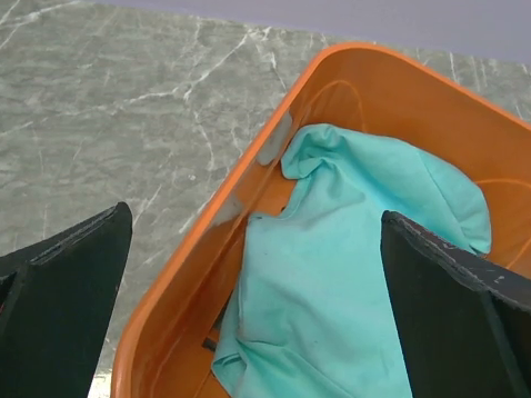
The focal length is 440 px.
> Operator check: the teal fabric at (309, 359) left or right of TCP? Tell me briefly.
Relative to my fingers, the teal fabric at (309, 359) is on my right.
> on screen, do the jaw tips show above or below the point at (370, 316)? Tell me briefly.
In the shot, the jaw tips are above the point at (370, 316).
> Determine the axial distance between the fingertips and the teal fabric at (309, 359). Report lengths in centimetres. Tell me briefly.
The gripper's remaining advance to be level with the teal fabric at (309, 359) is 1.5cm.
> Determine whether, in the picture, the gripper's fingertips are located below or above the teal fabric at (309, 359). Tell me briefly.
The gripper's fingertips appear above the teal fabric at (309, 359) in the picture.
